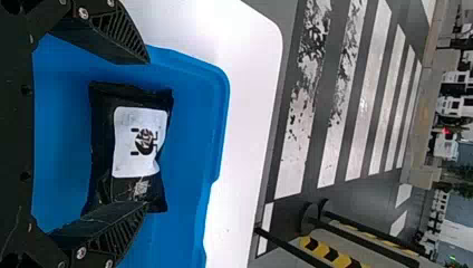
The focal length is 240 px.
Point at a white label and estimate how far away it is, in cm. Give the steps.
Location: (140, 123)
Edge pixels: (138, 175), (140, 108)
Size in pixels = √((140 − 138)² + (175 − 108)²) = 67 px
Real size ≈ 6.5 cm
Depth = focal length × real size ÷ size in pixels = 240 × 6.5 ÷ 67 = 23.3 cm
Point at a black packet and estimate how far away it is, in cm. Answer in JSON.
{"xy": [131, 109], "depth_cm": 22.7}
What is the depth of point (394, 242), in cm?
208.3
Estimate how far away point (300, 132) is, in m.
2.00
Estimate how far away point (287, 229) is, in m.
2.12
